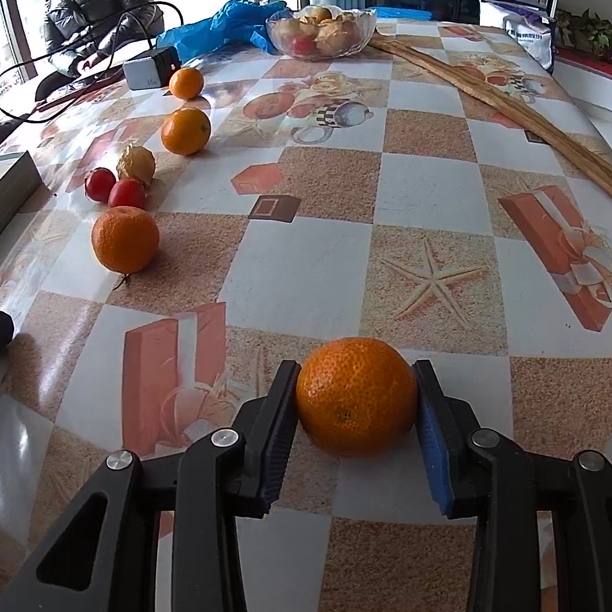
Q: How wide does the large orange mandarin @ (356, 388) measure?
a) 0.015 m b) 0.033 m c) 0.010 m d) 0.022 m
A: b
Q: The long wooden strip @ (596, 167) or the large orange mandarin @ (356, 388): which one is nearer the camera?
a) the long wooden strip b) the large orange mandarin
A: b
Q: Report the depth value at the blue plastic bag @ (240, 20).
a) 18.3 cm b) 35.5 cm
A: b
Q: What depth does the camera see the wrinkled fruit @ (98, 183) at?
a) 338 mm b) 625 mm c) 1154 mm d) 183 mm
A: d
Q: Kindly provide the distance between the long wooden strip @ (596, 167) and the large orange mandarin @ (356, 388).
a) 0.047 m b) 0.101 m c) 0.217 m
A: c
